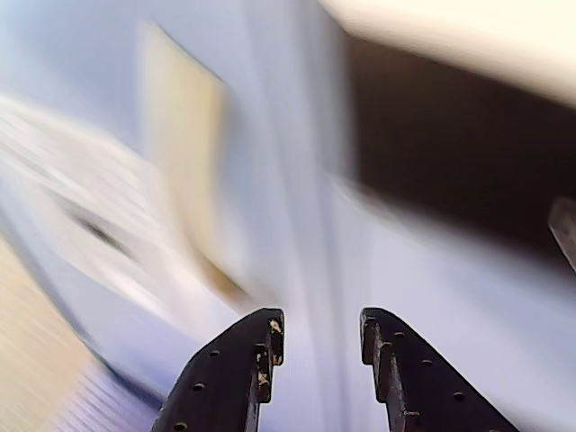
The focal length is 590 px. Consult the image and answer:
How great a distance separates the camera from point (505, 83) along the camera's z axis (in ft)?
0.343

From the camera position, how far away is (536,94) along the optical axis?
10.3 cm
